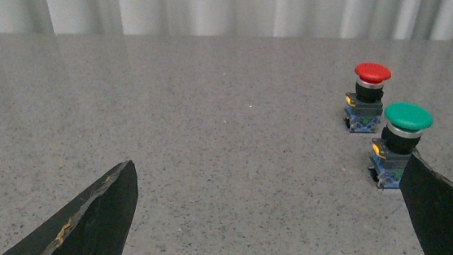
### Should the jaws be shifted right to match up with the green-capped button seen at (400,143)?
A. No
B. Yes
B.

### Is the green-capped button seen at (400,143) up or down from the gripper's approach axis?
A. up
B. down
B.

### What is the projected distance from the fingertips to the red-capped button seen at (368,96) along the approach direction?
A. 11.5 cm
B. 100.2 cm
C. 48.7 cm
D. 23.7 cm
D.

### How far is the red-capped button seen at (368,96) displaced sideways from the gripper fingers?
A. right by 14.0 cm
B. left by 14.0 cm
A.

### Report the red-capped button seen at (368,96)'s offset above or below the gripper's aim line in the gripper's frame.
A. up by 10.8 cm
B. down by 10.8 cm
B.

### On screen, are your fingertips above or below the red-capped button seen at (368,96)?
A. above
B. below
B.

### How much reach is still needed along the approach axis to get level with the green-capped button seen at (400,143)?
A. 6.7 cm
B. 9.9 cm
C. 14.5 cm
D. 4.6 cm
C.

